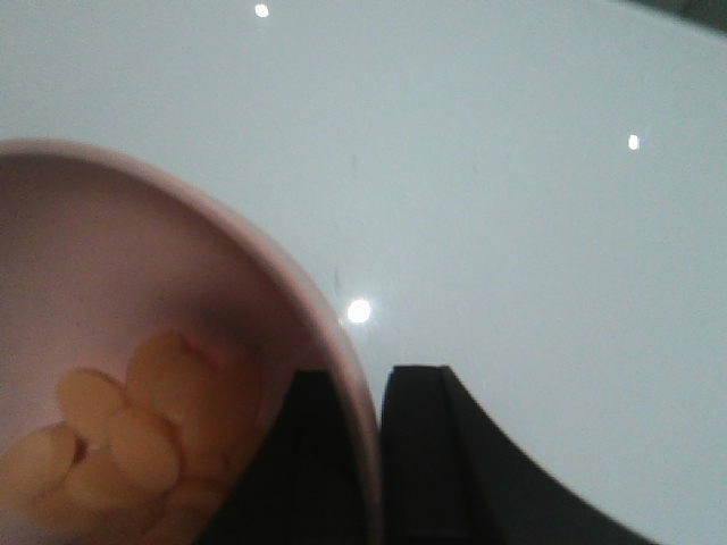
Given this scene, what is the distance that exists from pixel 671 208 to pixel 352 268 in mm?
247

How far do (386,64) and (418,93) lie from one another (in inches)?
1.75

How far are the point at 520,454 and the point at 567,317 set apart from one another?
29.5 cm

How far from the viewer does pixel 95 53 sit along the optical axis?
1.529ft

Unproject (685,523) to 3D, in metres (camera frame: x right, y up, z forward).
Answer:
(0.168, -0.137, 0.290)

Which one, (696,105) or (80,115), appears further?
(696,105)

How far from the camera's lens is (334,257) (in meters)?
0.368

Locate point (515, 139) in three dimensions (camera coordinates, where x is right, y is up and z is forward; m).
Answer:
(0.124, 0.096, 0.450)

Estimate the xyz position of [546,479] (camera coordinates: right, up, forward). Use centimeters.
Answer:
(2.5, -3.0, 7.7)

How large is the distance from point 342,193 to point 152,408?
0.892 feet

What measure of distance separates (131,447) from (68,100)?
0.375 m

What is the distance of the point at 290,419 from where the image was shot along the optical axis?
9.4 centimetres

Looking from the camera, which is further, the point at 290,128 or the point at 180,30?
the point at 180,30

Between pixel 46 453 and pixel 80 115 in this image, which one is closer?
pixel 46 453

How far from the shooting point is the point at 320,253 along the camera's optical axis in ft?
1.211

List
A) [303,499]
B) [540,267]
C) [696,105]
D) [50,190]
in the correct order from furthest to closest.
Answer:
1. [696,105]
2. [540,267]
3. [50,190]
4. [303,499]

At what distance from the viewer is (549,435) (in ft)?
1.020

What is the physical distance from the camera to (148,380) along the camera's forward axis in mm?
148

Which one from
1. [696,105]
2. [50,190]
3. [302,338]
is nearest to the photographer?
[50,190]

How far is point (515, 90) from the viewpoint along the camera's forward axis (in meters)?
0.485

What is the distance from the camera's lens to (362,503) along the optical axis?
7.6 cm

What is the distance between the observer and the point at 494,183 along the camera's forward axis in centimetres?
41.9

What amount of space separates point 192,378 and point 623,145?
419 mm
